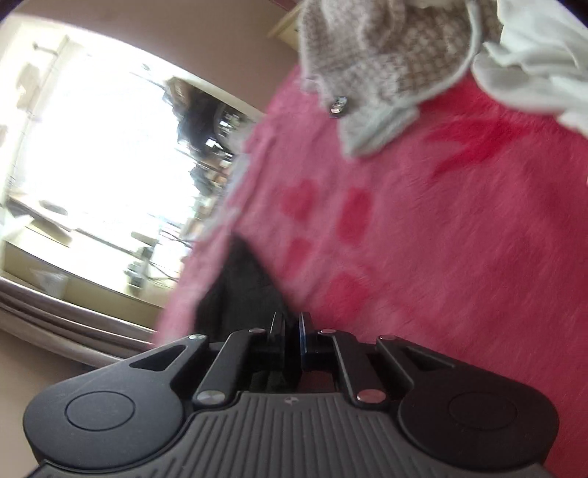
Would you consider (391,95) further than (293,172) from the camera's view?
No

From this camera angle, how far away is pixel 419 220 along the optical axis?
0.147m

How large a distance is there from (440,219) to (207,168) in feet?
6.571

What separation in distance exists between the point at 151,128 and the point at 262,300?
2.747 m

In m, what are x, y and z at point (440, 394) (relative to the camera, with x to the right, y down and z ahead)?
(0.035, 0.034, 0.053)

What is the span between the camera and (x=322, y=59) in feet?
0.842

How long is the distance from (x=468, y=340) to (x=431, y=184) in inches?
3.68

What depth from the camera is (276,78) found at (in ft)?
3.920

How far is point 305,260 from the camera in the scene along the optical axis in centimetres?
23.1

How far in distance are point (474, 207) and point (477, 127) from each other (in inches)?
2.23

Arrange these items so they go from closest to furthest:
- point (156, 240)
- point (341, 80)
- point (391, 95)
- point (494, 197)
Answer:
1. point (494, 197)
2. point (391, 95)
3. point (341, 80)
4. point (156, 240)

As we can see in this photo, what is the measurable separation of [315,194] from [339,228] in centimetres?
6.1

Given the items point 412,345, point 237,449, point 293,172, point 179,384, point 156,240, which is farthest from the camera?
point 156,240

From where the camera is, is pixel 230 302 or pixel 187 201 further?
pixel 187 201

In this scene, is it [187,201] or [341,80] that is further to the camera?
[187,201]

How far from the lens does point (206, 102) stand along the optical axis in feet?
4.847

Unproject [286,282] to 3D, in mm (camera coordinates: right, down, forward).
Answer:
(-8, 26, 242)

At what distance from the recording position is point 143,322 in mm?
1712

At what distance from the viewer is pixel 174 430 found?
0.043 meters

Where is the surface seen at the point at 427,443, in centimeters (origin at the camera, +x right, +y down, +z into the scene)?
(2.6, 3.7, 3.9)

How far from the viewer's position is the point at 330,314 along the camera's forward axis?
18.0cm

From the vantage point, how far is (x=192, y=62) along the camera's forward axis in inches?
41.08

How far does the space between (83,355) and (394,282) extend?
5.481ft
